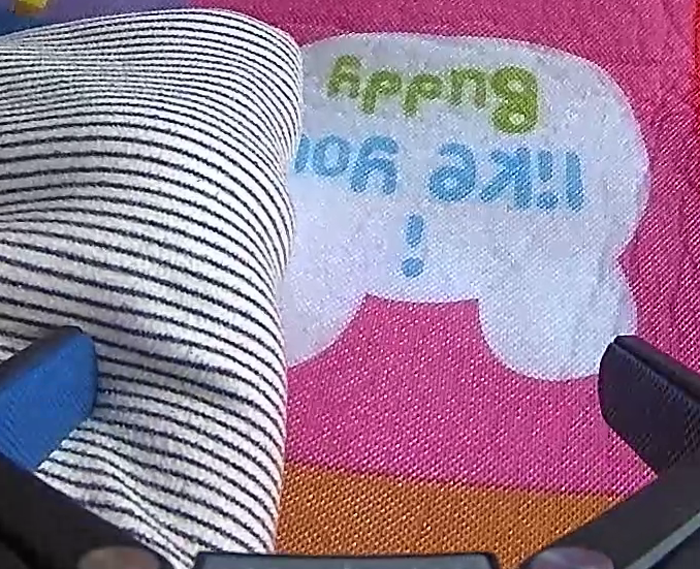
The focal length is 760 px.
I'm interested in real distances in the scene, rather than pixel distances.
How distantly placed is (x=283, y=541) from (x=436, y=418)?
0.172ft

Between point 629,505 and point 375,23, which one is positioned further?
point 375,23

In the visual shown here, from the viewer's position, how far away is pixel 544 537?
0.600ft

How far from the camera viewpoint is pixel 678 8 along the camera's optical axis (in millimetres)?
253

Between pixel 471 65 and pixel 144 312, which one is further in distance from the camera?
pixel 471 65

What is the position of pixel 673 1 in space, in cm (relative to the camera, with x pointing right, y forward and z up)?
(12.1, 25.3, 10.1)

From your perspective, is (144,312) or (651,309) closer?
(144,312)

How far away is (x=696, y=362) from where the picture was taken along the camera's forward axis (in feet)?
0.680

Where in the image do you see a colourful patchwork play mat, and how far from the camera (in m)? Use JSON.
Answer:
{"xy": [545, 339], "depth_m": 0.218}

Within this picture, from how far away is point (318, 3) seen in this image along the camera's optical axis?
10.63 inches

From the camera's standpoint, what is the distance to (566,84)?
0.847ft

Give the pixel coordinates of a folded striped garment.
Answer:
[29, 204]

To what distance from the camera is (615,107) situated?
0.255 m

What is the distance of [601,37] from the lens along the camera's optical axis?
0.257 meters

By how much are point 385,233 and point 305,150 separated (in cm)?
4.3

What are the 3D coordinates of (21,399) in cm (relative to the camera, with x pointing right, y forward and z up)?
(-4.9, 10.8, -1.8)

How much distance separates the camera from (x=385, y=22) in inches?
10.48

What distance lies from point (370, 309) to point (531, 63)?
0.108 metres

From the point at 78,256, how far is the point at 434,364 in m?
0.105
